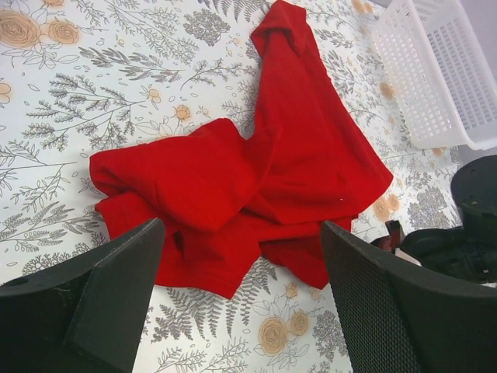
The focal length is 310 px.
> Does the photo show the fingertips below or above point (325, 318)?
above
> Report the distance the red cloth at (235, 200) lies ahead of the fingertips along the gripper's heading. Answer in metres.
0.10
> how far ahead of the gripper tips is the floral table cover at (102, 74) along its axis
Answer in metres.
0.22
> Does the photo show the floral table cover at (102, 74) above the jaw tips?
yes
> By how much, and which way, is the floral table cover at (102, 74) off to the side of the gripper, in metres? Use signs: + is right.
-0.15
